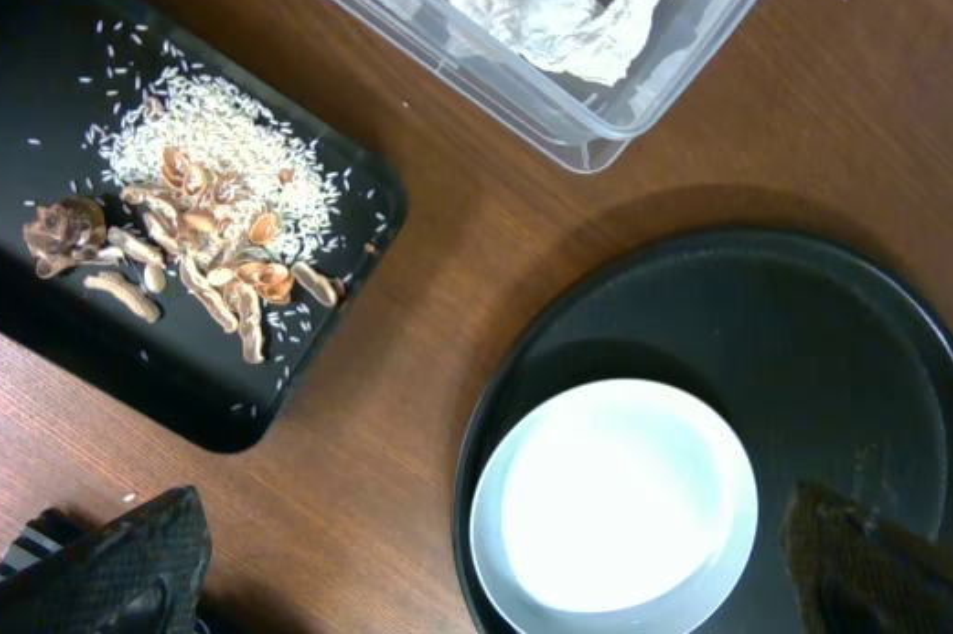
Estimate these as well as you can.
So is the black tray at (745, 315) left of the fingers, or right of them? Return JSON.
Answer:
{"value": "right"}
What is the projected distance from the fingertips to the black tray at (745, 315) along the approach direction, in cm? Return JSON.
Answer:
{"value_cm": 28}
